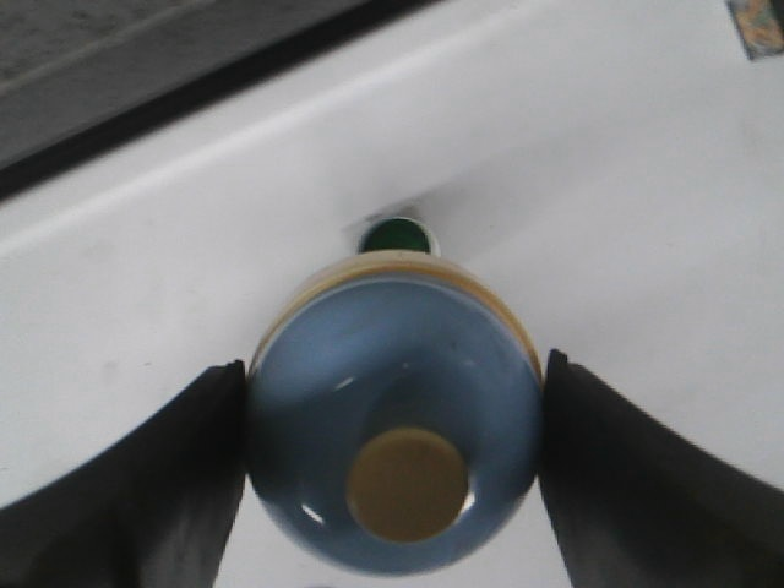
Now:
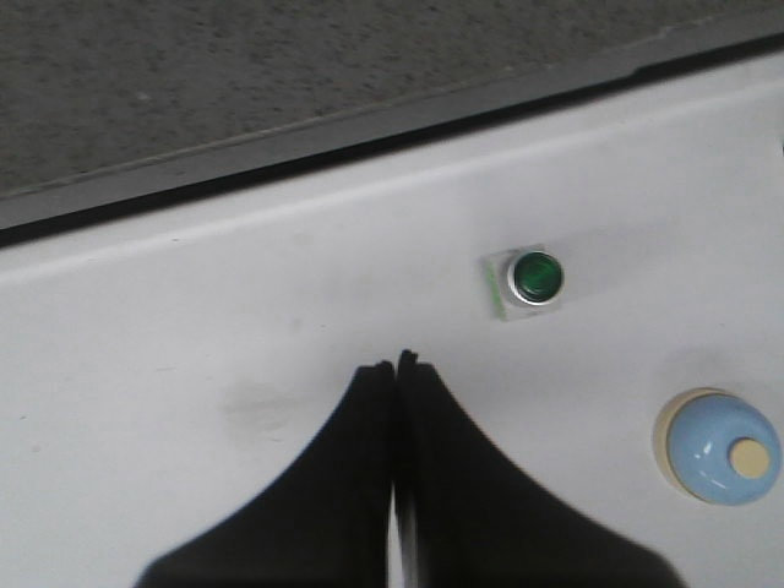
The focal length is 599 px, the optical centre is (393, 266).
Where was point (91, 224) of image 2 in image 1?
out of view
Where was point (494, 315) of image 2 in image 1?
hidden
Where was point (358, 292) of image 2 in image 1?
[191, 307]
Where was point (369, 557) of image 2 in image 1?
on the gripper
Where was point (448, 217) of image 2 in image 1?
[297, 182]
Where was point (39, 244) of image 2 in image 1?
out of view
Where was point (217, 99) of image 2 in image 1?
out of view
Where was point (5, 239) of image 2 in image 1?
out of view
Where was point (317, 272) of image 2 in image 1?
[129, 291]
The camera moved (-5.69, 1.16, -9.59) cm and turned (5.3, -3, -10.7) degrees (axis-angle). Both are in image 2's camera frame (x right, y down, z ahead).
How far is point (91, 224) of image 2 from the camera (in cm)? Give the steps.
Same point in image 1: out of view, so can't triangulate
Estimated depth ≈ 36.2 cm
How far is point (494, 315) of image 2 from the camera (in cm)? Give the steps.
Same point in image 1: hidden, so can't triangulate
Estimated depth ≈ 36.0 cm
